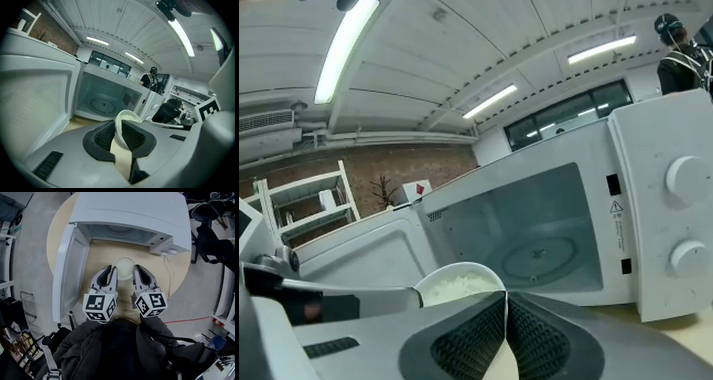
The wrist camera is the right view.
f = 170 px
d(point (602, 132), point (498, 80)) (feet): 11.5
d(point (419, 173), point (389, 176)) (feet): 2.2
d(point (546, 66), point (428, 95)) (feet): 7.5
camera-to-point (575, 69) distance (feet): 9.5
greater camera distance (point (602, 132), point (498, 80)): point (498, 80)
